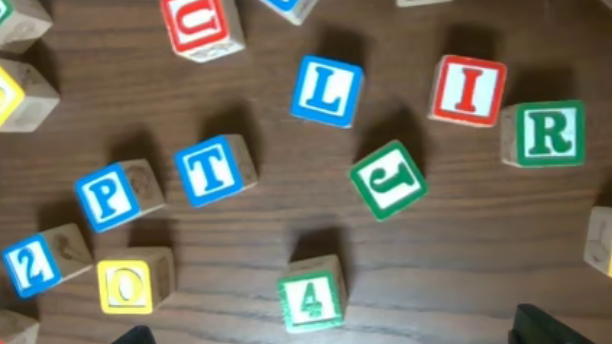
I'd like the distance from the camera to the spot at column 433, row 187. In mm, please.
254 millimetres

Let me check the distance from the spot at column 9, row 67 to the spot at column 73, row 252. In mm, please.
109 millimetres

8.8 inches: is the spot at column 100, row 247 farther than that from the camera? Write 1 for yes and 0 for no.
1

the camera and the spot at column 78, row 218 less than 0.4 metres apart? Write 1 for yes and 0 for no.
1

